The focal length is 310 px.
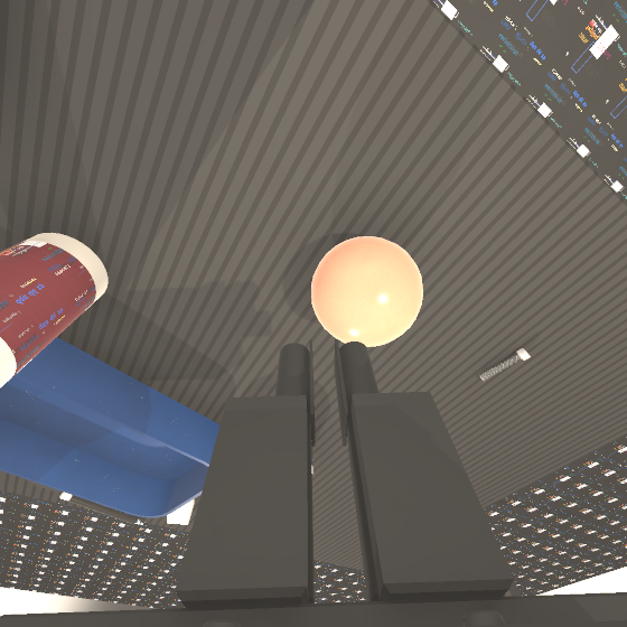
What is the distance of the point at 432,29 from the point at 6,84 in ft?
0.700

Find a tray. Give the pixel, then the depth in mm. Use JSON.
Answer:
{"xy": [96, 443], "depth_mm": 319}

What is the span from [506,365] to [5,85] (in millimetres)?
373

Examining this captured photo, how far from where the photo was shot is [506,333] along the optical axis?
25.0 centimetres

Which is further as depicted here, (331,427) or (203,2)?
(331,427)

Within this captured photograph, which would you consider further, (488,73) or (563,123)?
(563,123)

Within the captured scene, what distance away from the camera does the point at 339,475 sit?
366mm

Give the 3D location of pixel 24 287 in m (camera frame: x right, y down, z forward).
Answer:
(-0.149, -0.014, 0.157)

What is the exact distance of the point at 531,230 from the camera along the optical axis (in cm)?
20.2

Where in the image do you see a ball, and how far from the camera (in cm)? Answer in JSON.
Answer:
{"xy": [366, 291], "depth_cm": 15.4}

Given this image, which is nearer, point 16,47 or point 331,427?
point 16,47

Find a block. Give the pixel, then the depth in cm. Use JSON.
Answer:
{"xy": [181, 514], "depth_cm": 36.5}

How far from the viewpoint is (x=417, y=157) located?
0.579 ft

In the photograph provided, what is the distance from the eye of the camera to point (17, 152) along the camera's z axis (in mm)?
172

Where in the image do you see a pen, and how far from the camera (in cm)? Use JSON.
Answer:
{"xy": [100, 508], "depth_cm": 39.1}

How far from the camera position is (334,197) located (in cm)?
18.8

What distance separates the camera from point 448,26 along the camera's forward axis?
0.145 m

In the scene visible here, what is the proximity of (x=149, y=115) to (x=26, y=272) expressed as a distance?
10.6 centimetres

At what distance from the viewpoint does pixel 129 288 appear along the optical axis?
0.221 m

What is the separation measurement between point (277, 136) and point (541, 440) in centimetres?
39.4

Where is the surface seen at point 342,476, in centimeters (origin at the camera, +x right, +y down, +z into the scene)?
(3.4, 19.6, 36.8)

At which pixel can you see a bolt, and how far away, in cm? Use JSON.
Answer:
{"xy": [506, 364], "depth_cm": 26.0}
